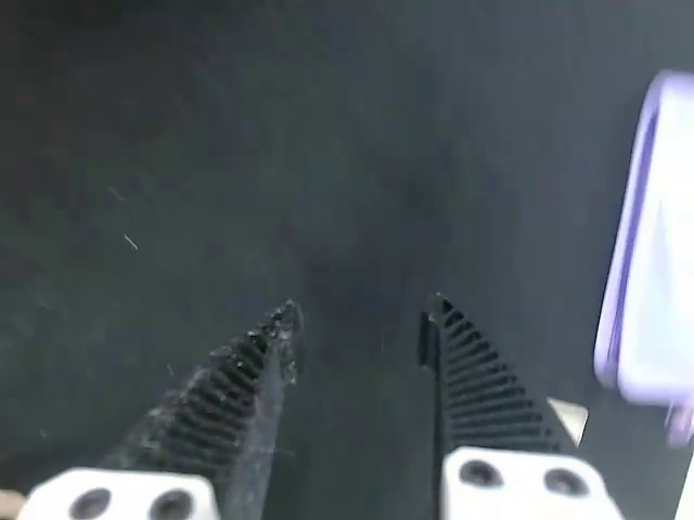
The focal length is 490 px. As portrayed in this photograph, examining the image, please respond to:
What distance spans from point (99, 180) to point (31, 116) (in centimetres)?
2.9

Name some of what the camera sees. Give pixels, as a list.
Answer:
- lilac plastic container [651,249]

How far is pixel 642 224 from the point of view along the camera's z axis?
296mm

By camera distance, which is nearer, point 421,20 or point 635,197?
point 421,20

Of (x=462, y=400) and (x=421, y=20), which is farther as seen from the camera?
(x=421, y=20)

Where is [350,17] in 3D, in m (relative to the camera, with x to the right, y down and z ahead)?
(0.004, -0.104, 0.219)

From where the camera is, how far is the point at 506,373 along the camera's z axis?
10.3cm

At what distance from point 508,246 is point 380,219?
0.282ft

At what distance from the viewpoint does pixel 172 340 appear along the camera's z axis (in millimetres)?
194

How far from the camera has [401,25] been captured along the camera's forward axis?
23.2 cm

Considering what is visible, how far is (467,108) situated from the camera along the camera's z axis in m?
0.255

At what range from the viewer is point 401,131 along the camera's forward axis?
0.778ft

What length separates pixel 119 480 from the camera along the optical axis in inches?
2.95

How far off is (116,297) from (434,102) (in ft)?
0.558

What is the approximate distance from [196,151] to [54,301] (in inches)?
2.94

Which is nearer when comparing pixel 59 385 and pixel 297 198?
pixel 59 385

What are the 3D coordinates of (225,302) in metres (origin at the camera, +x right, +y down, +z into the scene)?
(-0.048, 0.021, 0.203)

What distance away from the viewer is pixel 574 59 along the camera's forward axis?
290 millimetres
